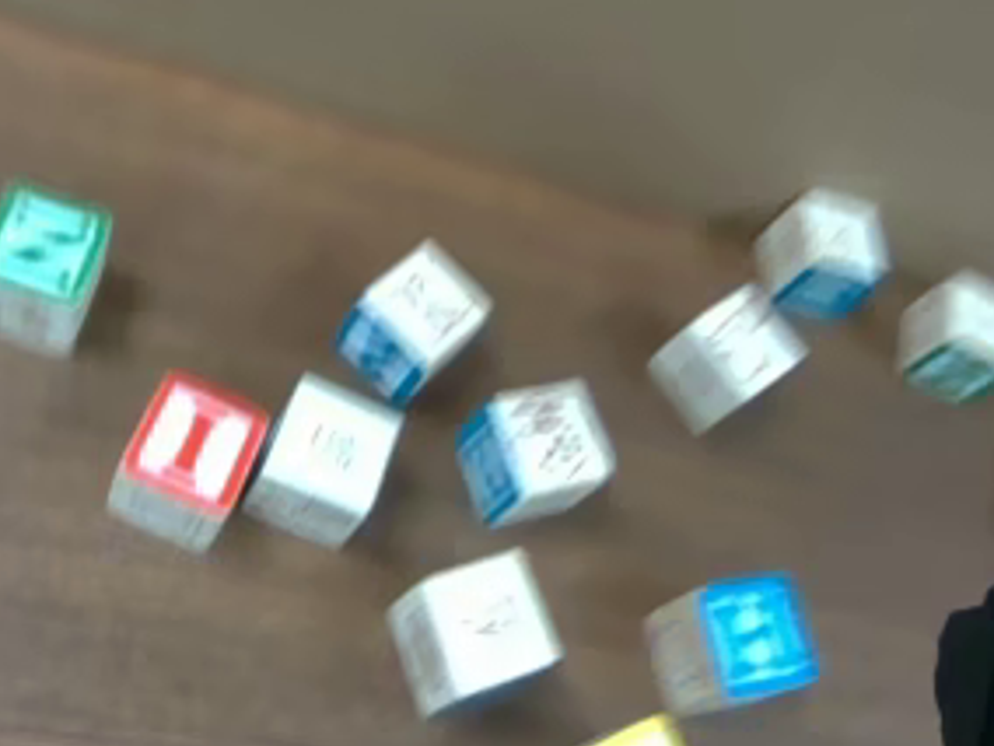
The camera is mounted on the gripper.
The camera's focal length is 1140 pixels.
Query: If I poke the right side of the blue-marked cube seen at (726, 632), as seen in the image, does it move closer to the white cube seen at (470, 625)?
Result: Yes.
Query: Suppose the blue-marked cube seen at (726, 632) gets bumped leftward in the photo. Does that move it toward the centre?
Result: Yes.
